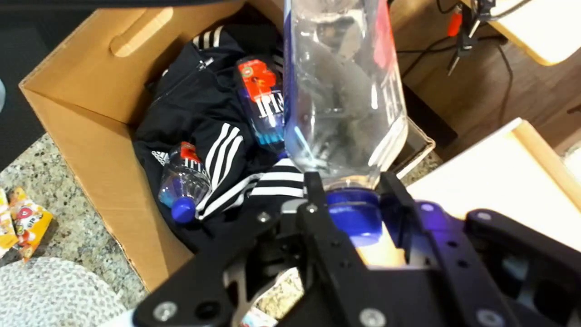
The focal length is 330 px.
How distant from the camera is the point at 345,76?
0.17 metres

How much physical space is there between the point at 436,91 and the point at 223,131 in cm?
120.1

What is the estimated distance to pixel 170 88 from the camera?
1.671 feet

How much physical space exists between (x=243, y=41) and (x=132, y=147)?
0.26 m

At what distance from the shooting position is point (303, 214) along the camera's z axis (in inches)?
4.90

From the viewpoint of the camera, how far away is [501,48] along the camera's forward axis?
1.41 meters

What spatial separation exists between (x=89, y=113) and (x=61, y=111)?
6.8cm

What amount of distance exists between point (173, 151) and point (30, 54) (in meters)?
1.90

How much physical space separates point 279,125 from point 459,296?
1.324 feet

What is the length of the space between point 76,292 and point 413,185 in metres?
0.56

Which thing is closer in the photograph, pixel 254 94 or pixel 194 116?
pixel 254 94

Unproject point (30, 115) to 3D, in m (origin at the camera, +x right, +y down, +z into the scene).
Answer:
(-1.405, -0.260, 1.788)

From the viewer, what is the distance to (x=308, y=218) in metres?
0.12

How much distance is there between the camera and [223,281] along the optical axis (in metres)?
0.09

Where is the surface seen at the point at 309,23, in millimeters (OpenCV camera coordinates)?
(9, -77, 183)

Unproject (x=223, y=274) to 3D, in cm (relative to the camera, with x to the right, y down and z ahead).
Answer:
(-1.9, 3.0, 9.2)

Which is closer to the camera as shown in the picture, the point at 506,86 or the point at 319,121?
the point at 319,121

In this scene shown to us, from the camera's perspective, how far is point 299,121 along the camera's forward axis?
17.4 cm

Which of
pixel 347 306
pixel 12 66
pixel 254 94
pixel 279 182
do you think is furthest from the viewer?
pixel 12 66

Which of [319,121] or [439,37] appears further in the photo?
[439,37]

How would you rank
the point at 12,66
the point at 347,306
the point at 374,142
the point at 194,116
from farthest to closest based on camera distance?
the point at 12,66
the point at 194,116
the point at 374,142
the point at 347,306

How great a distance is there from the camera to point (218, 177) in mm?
488

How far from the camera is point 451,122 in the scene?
4.637ft
